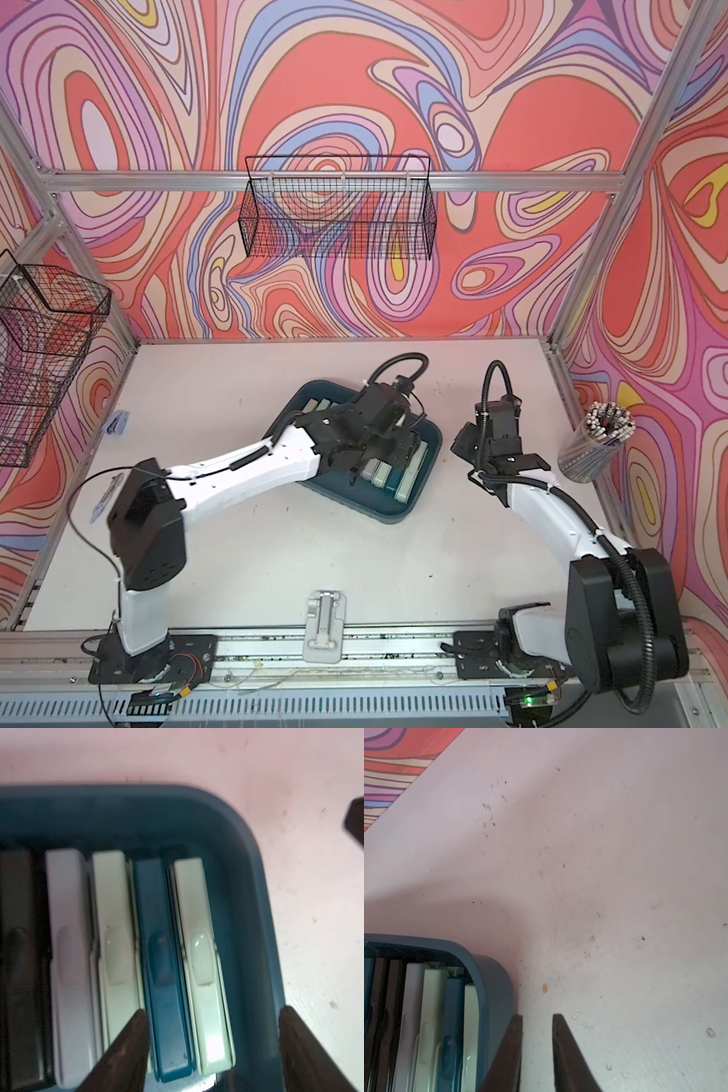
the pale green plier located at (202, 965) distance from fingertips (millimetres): 77
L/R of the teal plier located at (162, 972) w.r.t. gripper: left
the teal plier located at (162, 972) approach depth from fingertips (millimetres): 62
